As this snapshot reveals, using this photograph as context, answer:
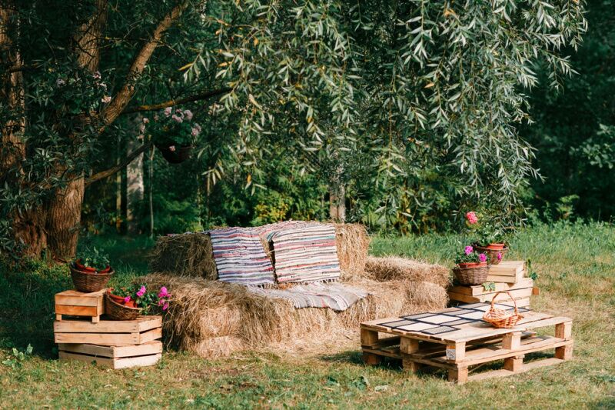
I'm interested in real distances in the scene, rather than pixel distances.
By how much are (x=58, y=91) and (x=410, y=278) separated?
14.4ft

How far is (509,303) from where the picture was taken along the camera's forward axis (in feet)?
26.4

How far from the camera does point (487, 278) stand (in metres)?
8.10

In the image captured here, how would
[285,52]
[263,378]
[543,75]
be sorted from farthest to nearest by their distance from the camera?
[543,75]
[263,378]
[285,52]

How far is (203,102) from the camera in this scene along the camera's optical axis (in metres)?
10.4

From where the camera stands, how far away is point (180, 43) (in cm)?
839

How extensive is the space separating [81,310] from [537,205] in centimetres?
1235

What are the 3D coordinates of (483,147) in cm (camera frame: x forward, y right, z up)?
(509, 123, 40)

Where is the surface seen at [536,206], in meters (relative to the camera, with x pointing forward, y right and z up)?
(16.31, 5.15, -0.03)

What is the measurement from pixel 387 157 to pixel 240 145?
0.99 meters

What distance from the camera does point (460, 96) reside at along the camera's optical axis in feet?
16.2

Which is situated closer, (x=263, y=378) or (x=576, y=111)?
(x=263, y=378)

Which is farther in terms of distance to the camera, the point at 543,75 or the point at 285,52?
the point at 543,75

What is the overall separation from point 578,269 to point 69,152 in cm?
671

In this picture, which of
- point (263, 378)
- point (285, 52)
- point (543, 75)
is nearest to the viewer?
point (285, 52)

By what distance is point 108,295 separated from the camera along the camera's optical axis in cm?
625

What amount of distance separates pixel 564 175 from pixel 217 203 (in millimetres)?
8242

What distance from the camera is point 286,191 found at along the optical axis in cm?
1355

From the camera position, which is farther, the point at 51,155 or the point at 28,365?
the point at 51,155

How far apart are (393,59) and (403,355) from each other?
236 centimetres

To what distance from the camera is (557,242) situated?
36.9 ft

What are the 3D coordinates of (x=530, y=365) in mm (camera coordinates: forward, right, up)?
(6066, 1858, -1341)

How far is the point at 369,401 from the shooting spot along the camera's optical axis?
5.18 m
